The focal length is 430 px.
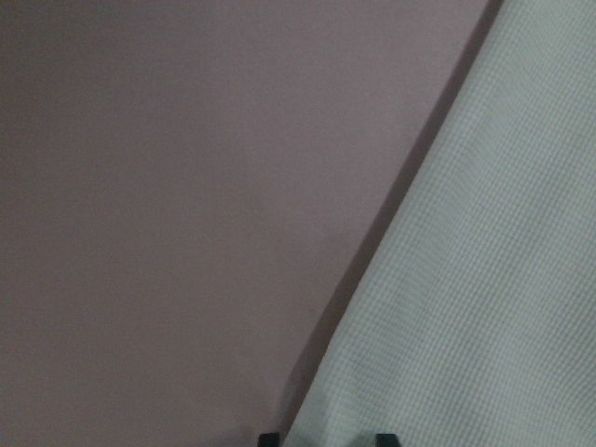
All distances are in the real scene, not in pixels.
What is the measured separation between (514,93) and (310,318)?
11.9 centimetres

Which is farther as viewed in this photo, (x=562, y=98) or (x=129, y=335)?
(x=562, y=98)

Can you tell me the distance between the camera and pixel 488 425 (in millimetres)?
168

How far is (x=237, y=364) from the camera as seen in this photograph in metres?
0.16

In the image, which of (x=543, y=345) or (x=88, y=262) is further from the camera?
(x=543, y=345)

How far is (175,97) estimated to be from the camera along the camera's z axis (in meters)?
0.15

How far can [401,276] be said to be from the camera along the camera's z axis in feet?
0.54

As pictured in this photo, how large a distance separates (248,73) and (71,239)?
8.5 centimetres

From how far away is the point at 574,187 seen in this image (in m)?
0.18

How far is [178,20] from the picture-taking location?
0.498 feet

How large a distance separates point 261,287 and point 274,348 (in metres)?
0.02

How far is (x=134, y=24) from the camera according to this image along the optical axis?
149 mm

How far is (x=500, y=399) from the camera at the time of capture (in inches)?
6.72

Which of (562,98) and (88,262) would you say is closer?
(88,262)

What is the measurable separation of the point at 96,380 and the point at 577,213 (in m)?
0.20

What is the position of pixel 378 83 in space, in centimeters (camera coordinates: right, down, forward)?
(3.0, -5.4, 16.3)

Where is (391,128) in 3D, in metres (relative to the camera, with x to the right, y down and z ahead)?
(0.035, -0.037, 0.165)

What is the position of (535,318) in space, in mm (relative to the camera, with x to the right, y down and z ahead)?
(97, 38, 176)

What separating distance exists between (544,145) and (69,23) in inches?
7.19

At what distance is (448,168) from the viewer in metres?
0.17

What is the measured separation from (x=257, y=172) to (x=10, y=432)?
12.4 centimetres
